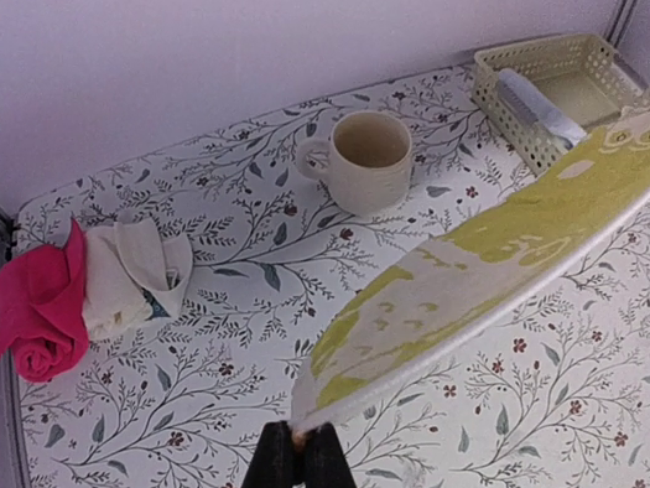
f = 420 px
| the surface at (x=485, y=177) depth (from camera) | 52 cm |
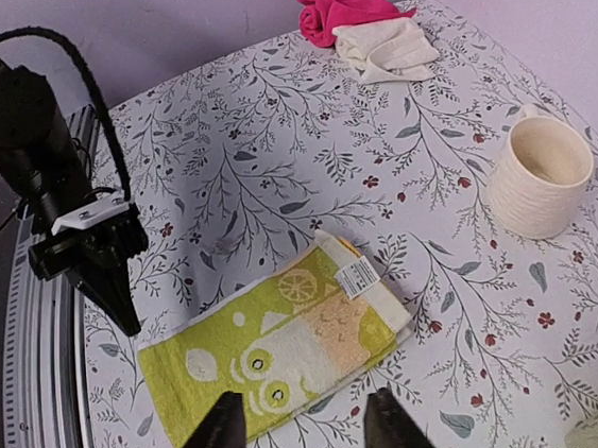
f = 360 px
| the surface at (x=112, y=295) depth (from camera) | 26 cm |
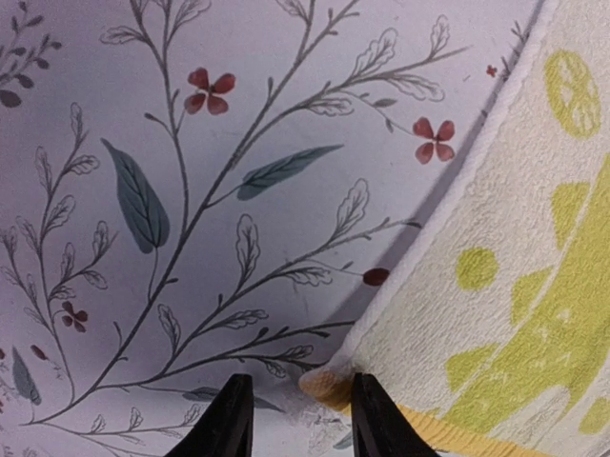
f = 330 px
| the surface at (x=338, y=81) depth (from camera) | 8 cm |
